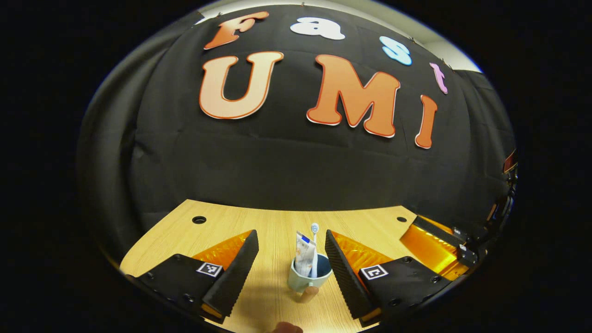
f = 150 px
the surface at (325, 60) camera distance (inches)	15.4
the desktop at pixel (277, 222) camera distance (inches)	21.5
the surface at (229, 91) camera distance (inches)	16.8
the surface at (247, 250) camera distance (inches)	4.2
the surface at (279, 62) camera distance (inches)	15.5
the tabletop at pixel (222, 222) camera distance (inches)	18.9
